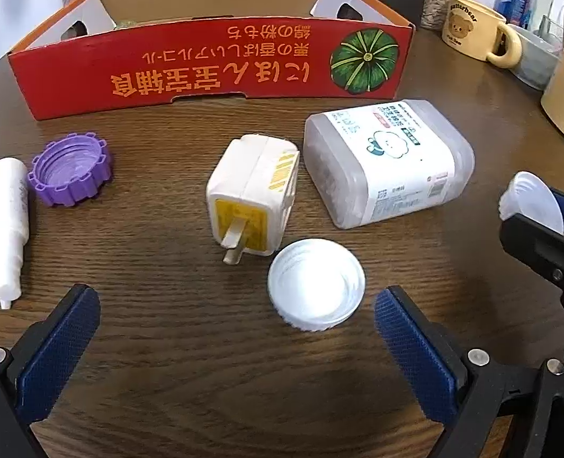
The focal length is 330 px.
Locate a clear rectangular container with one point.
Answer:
(390, 160)

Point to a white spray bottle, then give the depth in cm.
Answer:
[6, 221], 12.6 cm

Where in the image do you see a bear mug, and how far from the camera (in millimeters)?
(474,30), 339 millimeters

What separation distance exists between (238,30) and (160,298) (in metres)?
0.18

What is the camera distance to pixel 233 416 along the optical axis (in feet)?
0.37

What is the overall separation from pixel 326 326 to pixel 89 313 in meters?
0.09

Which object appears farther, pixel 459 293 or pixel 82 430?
pixel 459 293

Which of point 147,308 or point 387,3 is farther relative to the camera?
point 387,3

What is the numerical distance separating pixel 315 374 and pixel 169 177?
137 mm

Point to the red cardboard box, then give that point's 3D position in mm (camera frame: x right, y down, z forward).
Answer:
[217,68], at (-44, -116, 212)

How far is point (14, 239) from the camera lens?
0.13 m

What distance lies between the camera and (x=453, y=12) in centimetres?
35.0

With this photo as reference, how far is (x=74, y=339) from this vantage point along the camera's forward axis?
3.20 inches

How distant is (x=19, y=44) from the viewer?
0.17 meters

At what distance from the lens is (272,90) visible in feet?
0.78

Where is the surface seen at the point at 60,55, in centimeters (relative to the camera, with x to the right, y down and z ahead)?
(-15.9, -12.4, 17.1)

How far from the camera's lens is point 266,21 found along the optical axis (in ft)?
0.61

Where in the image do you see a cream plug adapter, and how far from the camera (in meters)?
[252,195], 0.130 meters

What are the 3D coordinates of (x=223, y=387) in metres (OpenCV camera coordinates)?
(-0.022, 0.065, 0.120)

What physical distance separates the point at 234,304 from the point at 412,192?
10.0 centimetres

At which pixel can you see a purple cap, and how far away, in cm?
[69,168], 16.8 cm

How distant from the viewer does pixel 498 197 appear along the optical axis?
199 mm

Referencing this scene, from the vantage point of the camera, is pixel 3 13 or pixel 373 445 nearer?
pixel 373 445
